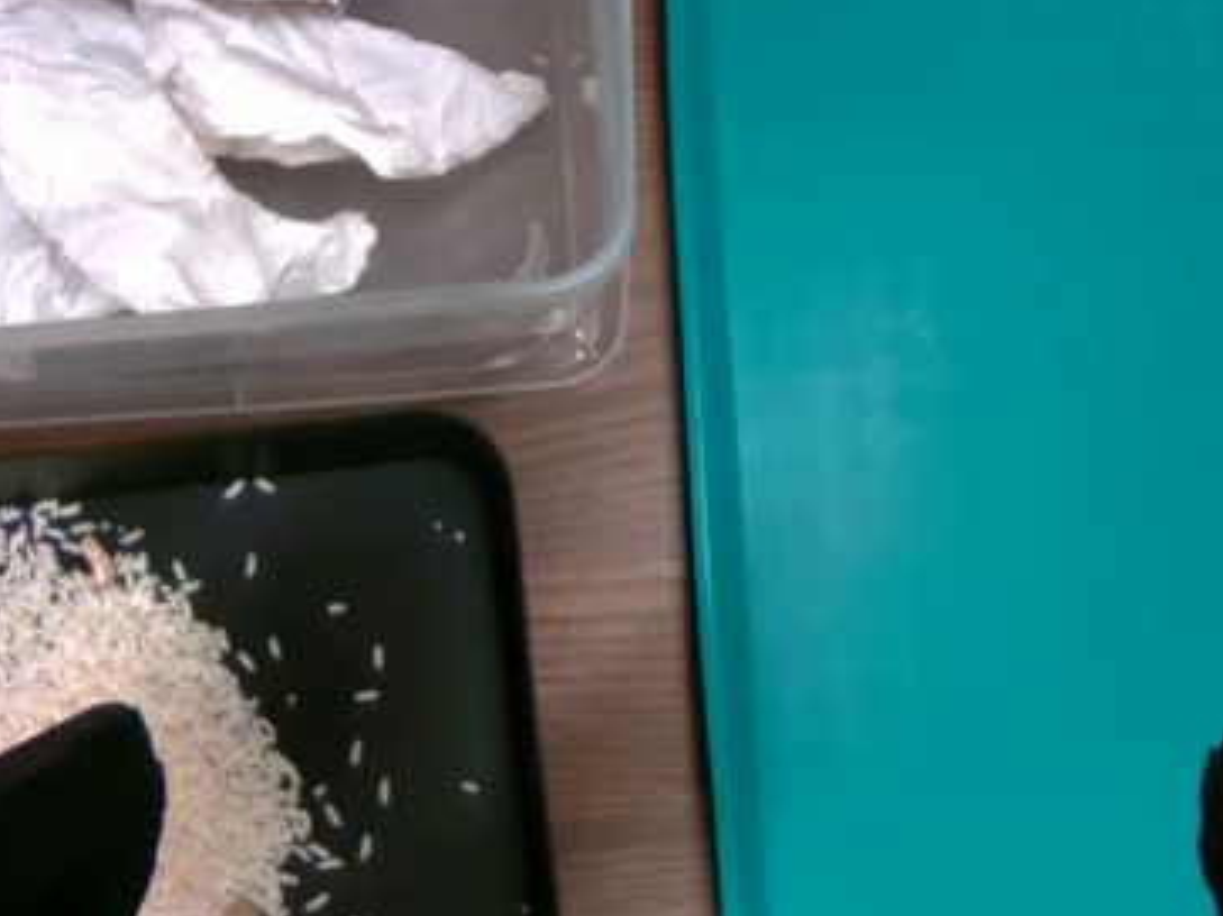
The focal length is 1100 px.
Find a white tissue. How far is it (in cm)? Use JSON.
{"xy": [298, 85], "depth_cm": 29.8}
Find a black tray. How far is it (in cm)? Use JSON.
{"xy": [382, 533], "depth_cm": 32.3}
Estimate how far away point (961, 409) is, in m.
0.349
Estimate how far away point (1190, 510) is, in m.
0.352
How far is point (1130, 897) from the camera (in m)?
0.329
